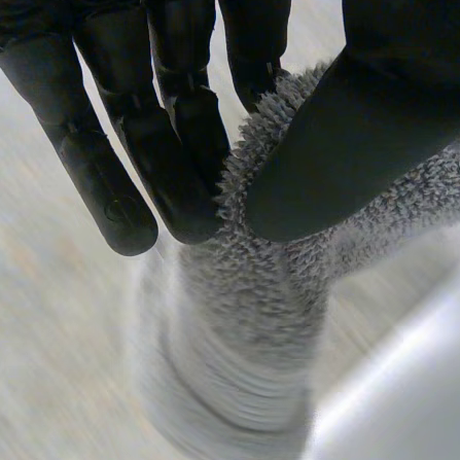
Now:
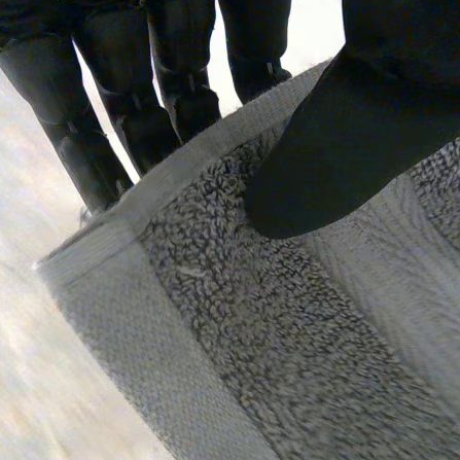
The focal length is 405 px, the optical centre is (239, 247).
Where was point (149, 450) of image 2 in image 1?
out of view
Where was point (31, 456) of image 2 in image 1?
out of view
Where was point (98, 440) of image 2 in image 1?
out of view
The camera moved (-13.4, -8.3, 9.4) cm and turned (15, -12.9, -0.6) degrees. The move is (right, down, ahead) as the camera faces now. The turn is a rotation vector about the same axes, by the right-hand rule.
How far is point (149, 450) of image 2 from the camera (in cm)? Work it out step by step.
In image 1: out of view, so can't triangulate
Depth ≈ 50.7 cm
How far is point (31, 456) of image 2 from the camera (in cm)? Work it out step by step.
In image 1: out of view, so can't triangulate
Depth ≈ 52.5 cm
